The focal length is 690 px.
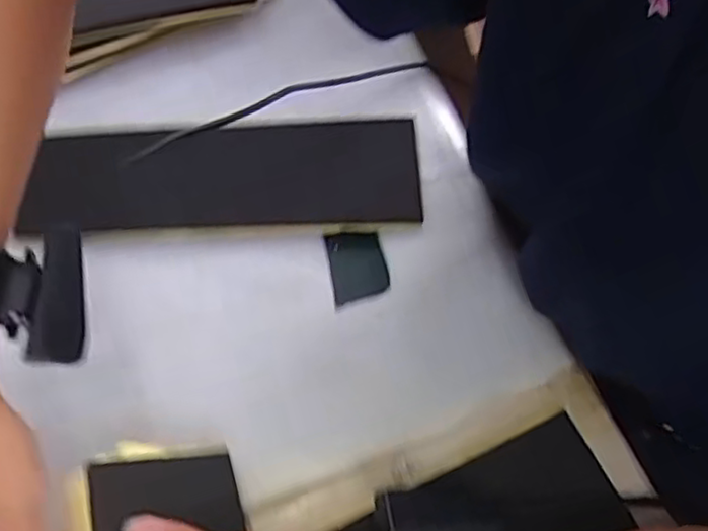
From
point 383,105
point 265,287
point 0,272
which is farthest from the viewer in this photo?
point 383,105

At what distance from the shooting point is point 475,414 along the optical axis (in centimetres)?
44.8

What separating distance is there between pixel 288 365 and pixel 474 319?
0.426 feet

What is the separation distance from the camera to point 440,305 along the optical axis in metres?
0.478

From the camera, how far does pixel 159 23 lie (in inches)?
22.57

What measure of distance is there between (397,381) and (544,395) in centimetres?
9.6

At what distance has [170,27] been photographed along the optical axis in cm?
57.8

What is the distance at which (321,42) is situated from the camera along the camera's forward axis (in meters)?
0.596

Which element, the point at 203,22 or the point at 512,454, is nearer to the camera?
the point at 512,454

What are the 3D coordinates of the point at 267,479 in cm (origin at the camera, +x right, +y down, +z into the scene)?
(-5.2, 13.0, 42.2)

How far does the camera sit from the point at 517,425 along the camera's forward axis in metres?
0.446

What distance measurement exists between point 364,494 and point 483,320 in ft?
0.457

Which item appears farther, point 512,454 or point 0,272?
point 512,454

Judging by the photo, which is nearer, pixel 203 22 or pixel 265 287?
pixel 265 287

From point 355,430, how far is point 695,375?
20.1 centimetres

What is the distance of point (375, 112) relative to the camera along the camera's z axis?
0.548 meters

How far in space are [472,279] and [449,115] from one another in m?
0.141

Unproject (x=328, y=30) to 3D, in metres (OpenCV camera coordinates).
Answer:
(-0.022, -0.200, 0.591)

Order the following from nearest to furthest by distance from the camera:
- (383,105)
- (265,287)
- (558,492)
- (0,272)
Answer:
(0,272) → (558,492) → (265,287) → (383,105)

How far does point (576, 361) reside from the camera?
0.461 m

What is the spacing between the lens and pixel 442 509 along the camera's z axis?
0.413m

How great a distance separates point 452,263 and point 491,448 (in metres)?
0.128

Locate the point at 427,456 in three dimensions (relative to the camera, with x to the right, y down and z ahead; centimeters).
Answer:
(4.7, 12.1, 43.7)
